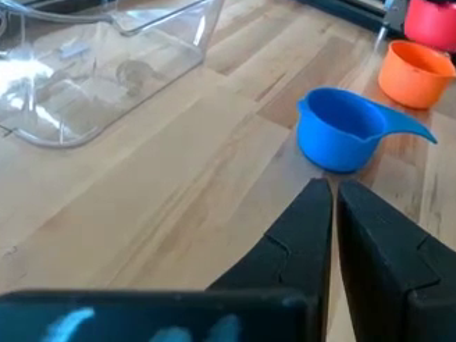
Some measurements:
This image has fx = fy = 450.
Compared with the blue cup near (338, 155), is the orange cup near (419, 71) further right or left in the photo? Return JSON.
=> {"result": "right"}
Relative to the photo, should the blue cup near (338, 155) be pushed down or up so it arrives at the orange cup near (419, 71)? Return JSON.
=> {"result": "up"}
